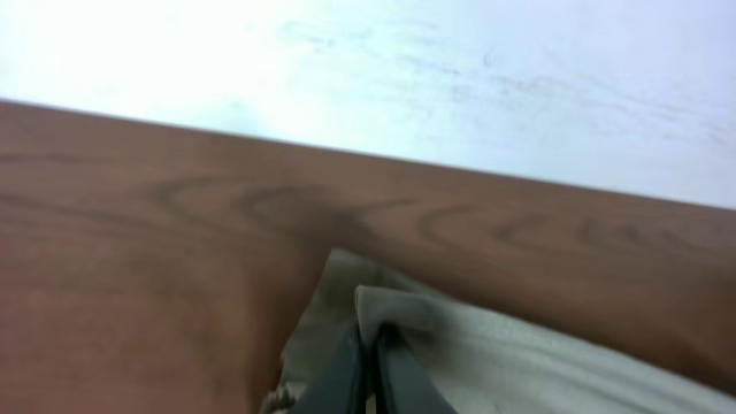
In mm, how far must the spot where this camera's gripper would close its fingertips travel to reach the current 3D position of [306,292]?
277

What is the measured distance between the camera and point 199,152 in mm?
422

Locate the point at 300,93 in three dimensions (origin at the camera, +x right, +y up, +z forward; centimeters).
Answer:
(-7.8, 12.6, 41.1)

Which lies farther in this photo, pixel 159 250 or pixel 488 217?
pixel 488 217

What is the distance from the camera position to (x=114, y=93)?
0.40 metres

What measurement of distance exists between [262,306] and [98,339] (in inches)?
4.98

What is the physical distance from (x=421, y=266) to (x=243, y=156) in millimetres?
241

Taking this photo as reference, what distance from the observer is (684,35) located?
0.38m

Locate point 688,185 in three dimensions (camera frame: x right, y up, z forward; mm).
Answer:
(491, 34, 572)

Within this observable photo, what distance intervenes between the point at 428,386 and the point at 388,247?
357mm

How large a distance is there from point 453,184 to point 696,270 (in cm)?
38.9

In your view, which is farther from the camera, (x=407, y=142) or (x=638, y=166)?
(x=638, y=166)

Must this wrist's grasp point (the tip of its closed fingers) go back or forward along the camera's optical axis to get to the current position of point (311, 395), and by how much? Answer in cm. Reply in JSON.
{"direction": "back", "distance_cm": 3.7}

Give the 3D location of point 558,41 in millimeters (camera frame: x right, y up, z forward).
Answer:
(191, 169, 378)

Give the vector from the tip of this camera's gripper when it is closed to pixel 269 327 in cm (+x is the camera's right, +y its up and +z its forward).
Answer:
(-9.0, -7.3, 23.7)

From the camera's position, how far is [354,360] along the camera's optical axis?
0.235 feet

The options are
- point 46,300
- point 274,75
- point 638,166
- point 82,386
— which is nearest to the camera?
point 82,386

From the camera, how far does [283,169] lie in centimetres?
44.1

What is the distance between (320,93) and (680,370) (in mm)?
521

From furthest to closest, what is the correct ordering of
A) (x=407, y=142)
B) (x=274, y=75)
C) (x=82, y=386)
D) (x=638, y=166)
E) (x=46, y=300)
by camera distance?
(x=638, y=166) > (x=407, y=142) > (x=274, y=75) > (x=46, y=300) > (x=82, y=386)

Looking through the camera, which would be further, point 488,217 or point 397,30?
point 488,217

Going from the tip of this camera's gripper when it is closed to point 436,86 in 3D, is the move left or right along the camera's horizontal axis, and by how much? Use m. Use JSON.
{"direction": "right", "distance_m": 0.073}

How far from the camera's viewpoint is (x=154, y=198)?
374 mm

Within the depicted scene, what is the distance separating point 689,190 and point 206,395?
0.71 metres

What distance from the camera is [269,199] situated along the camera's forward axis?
0.41 metres

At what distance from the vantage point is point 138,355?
29.1 cm

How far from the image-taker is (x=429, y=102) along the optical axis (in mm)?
430
